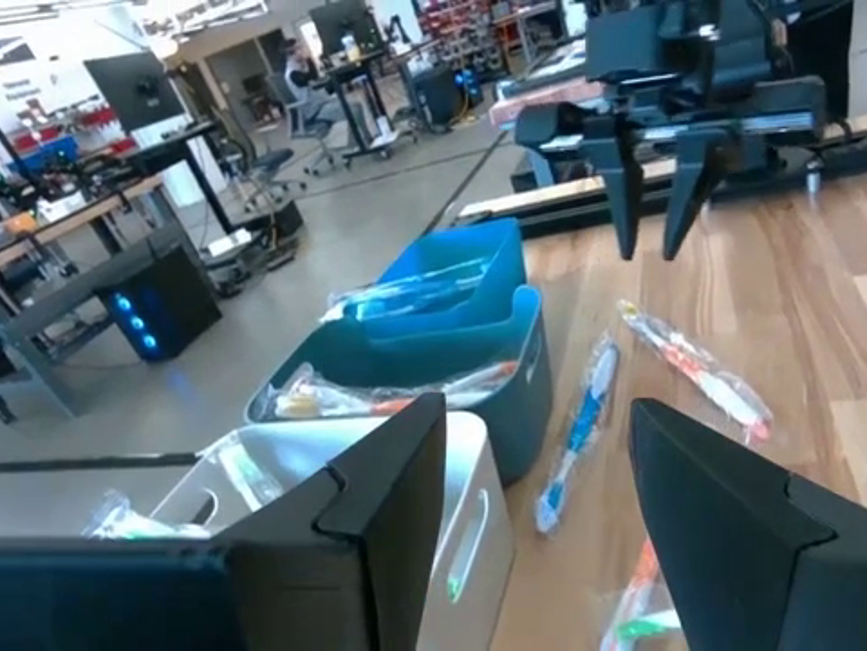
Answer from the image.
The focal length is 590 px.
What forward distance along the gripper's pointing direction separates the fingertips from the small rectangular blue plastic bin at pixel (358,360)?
0.367 m
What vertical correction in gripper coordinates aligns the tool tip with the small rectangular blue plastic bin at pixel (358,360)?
0.141 m down
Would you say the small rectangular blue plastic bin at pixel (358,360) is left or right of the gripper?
left
